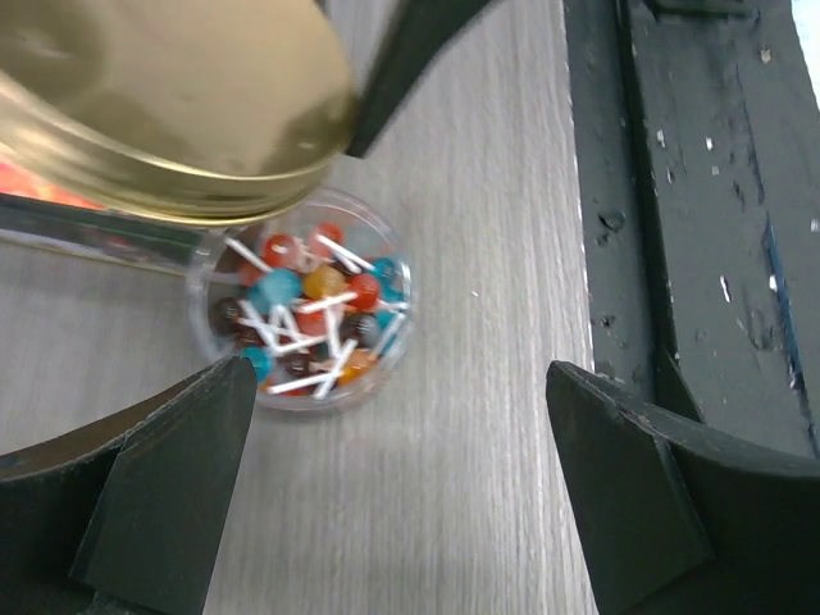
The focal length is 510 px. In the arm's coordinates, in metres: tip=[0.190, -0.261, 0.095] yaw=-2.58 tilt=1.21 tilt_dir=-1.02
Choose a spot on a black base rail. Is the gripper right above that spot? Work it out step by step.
Black base rail: at (691, 192)
Going straight down, the gripper lands at: (397, 411)
Error right in the picture ~ 0.161 m
Error up in the picture ~ 0.120 m
Picture right, in the arm's axes = (cos(yaw), sin(yaw)) = (cos(-2.58), sin(-2.58)) = (-0.846, -0.533)
Picture up, in the arm's axes = (-sin(yaw), cos(yaw)) = (0.533, -0.846)
Move = error right * picture right + error up * picture up = 0.161 * (-0.846, -0.533) + 0.120 * (0.533, -0.846) = (-0.072, -0.187) m
Goal = tip + move = (0.190, -0.261) + (-0.072, -0.187) = (0.118, -0.448) m
Distance to move = sqrt((-0.072)**2 + (-0.187)**2) = 0.200 m
Lined up (within 0.02 m)? 0.200 >= 0.02, so no
